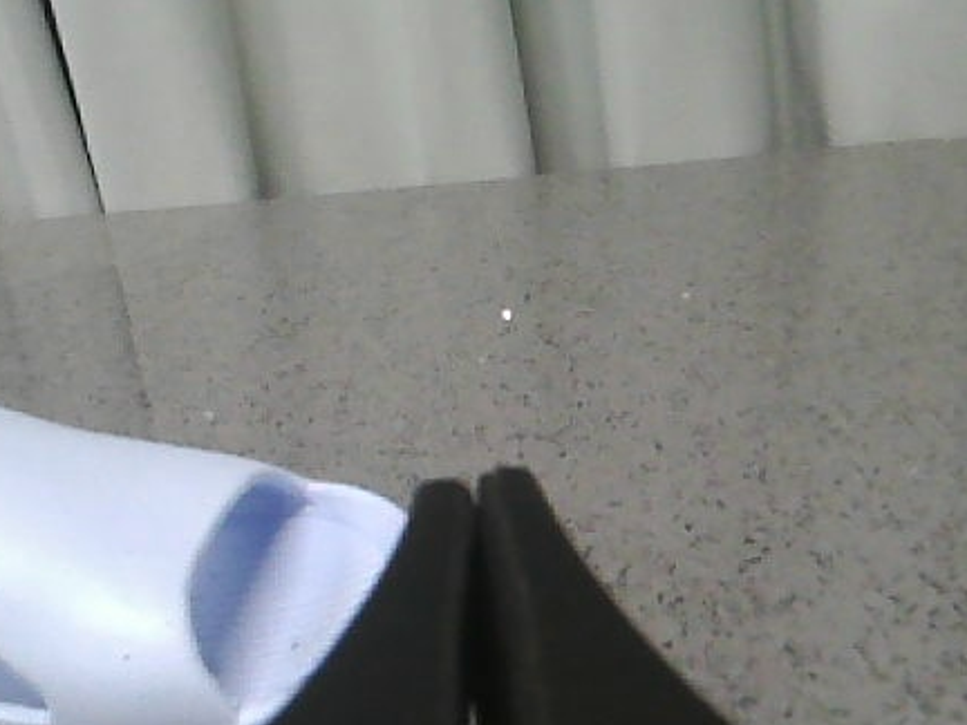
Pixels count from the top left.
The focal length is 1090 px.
lateral gap from the gripper to the slipper at (45,618)	Left 87mm
Tool tip up/down in camera frame to the slipper at (45,618)	Down
forward reach from the gripper tips to the slipper at (45,618)	86mm
